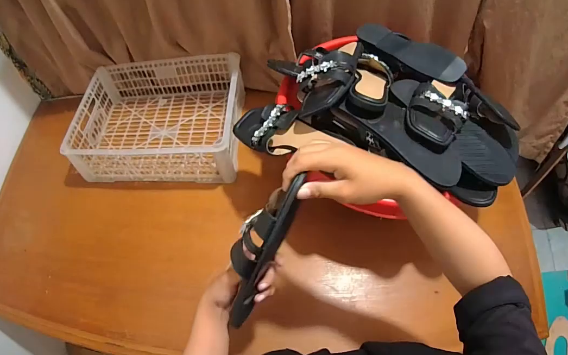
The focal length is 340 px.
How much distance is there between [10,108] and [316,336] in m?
1.17

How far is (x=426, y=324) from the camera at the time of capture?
586 mm

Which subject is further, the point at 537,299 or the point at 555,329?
the point at 555,329

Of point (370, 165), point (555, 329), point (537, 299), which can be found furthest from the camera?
point (555, 329)

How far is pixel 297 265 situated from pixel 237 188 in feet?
0.77

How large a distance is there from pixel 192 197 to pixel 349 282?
1.341ft

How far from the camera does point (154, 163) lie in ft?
2.52

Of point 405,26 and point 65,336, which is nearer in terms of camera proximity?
point 65,336

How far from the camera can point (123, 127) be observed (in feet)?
2.89

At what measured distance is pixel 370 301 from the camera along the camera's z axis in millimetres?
630

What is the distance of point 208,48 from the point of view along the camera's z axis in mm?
812

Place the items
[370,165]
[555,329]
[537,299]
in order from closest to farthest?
[370,165], [537,299], [555,329]

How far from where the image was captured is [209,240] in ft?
2.32

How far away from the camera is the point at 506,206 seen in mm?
712

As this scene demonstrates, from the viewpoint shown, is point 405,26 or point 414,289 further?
point 405,26

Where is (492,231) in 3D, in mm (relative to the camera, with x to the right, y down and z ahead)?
(506, 134, 690)

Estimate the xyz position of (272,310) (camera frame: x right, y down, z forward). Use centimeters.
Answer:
(-2.2, 26.3, 62.7)

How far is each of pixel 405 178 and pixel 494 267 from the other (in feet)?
0.51

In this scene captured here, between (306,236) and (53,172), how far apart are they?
766 millimetres

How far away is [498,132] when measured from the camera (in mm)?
530

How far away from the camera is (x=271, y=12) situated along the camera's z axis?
0.69 metres

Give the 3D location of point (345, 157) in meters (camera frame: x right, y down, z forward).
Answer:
(0.064, -0.021, 0.342)

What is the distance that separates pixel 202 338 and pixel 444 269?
12.88 inches
